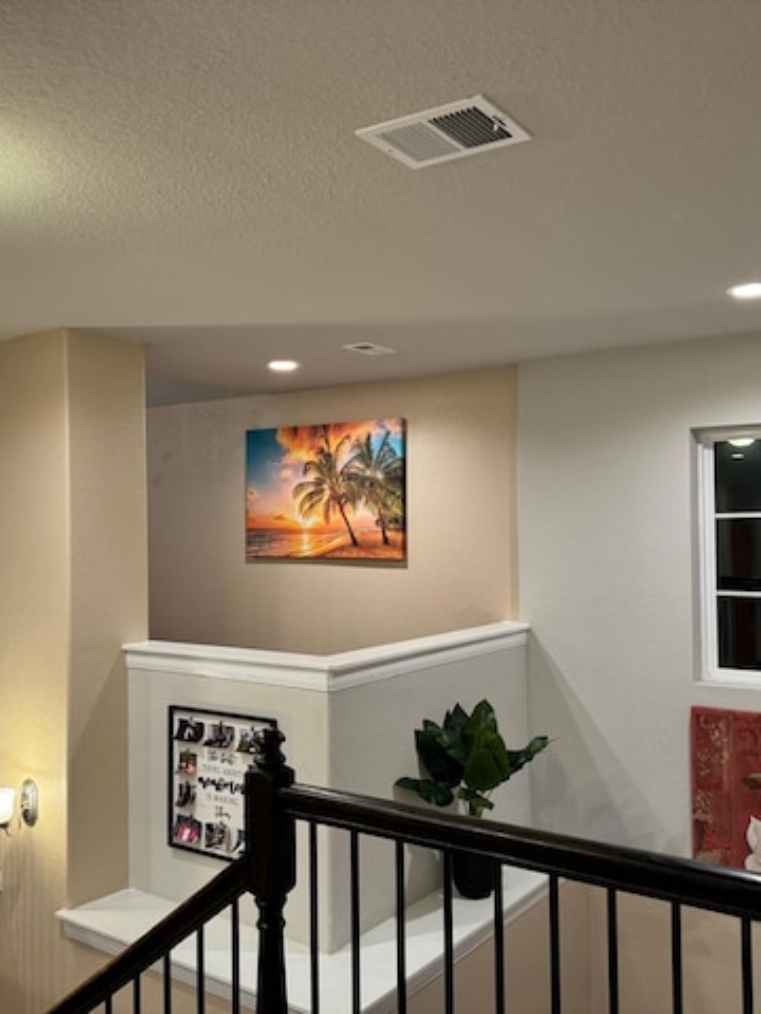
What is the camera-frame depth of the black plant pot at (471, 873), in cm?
381.6
